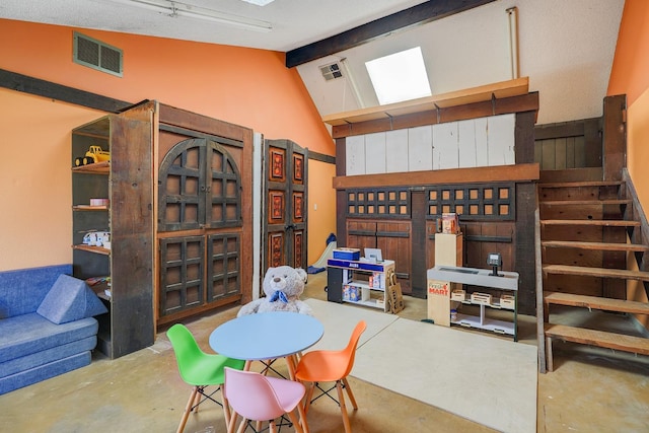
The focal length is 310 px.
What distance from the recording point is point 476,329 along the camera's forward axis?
3430 millimetres

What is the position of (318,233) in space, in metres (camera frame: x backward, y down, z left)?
(-6.96, 0.39, 0.13)

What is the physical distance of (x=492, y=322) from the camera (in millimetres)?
3471

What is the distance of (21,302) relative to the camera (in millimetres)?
2785

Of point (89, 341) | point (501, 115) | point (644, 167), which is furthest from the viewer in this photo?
point (501, 115)

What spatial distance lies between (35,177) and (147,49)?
1974 millimetres

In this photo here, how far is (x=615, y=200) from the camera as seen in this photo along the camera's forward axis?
11.8ft

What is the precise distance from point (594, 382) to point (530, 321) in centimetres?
131

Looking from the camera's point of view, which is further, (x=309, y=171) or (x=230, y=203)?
(x=309, y=171)

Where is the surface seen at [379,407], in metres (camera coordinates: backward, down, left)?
(-2.11, 1.30, -0.38)

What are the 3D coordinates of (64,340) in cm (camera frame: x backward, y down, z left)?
(-251, 100, 210)

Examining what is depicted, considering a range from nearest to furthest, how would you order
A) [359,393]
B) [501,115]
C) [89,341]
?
1. [359,393]
2. [89,341]
3. [501,115]

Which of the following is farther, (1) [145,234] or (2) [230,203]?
(2) [230,203]

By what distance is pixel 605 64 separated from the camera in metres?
4.34

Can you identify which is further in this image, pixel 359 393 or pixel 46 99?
pixel 46 99

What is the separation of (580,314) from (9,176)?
628cm

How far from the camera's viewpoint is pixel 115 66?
348 centimetres

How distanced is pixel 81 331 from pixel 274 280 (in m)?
1.68

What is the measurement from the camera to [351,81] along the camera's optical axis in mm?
6121

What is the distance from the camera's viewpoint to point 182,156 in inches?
141

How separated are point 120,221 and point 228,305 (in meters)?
1.92

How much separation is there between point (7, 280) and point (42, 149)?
124cm

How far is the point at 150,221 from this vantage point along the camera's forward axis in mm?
3078
